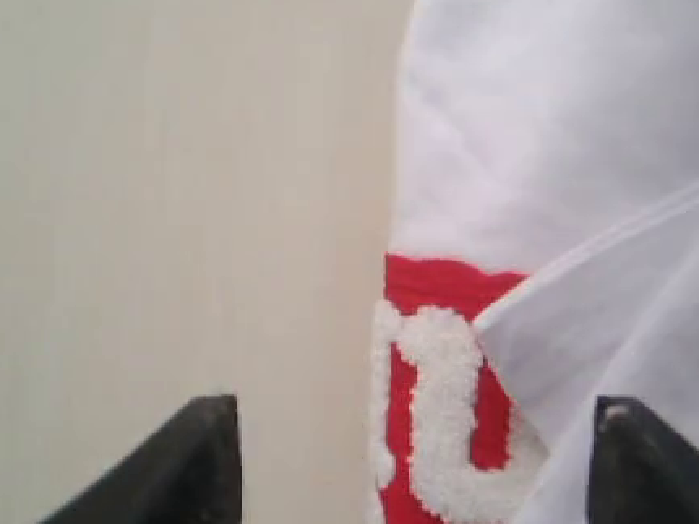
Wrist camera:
> In three-dimensional space, how far apart are the spot at pixel (13, 262) and the spot at pixel (64, 163)? (in cm)
5.1 cm.
> In three-dimensional space, how far apart are the spot at pixel (104, 365) and the spot at pixel (83, 274)? (in cm)
3.5 cm.
> In three-dimensional space, how far apart are the spot at pixel (208, 93) and the spot at pixel (218, 197)? (in cm)
3.5 cm.
